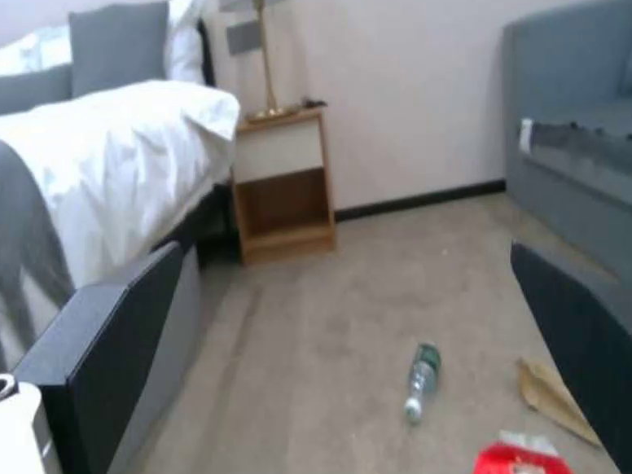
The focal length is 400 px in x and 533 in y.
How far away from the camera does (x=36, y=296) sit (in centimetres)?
55.9

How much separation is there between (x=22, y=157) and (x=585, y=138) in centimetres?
134.8

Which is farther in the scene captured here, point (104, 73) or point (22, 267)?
point (104, 73)

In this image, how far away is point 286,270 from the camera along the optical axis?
159.9 cm

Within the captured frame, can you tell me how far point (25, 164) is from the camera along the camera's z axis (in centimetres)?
58.9

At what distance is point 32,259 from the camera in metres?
0.562

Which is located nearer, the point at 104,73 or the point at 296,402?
the point at 296,402

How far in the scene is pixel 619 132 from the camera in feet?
3.428

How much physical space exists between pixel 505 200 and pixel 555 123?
52.0 cm

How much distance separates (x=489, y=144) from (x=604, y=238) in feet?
2.816

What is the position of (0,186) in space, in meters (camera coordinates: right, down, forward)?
(-0.435, -0.052, 0.541)

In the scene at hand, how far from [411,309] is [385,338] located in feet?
0.475

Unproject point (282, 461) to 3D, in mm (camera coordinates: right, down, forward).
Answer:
(-67, 335, 784)

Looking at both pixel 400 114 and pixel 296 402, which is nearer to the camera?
pixel 296 402

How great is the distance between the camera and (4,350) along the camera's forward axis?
0.498 metres

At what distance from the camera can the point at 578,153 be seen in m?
1.187

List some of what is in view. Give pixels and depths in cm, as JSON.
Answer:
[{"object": "bottle", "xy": [421, 380], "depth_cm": 85.0}]

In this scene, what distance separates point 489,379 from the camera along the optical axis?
2.874 ft
